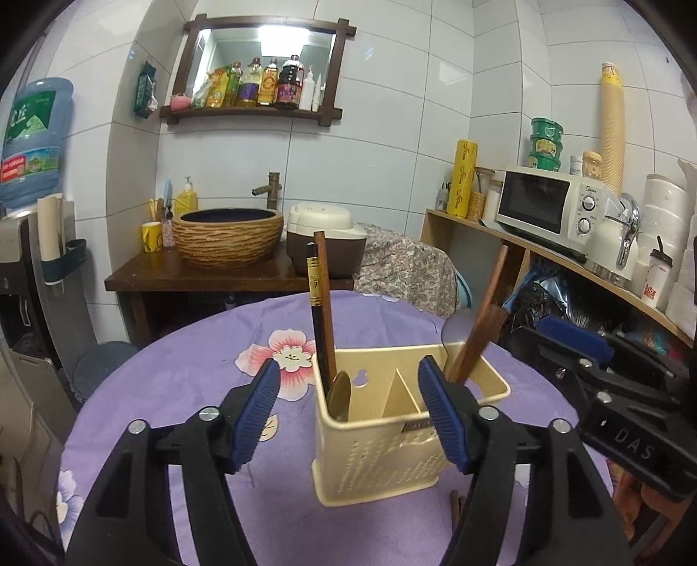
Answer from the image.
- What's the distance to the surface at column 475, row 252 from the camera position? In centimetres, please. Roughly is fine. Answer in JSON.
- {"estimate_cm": 118}
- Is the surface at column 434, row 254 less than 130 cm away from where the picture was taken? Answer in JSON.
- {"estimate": true}
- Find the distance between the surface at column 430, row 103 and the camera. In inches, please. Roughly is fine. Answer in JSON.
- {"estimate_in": 40}
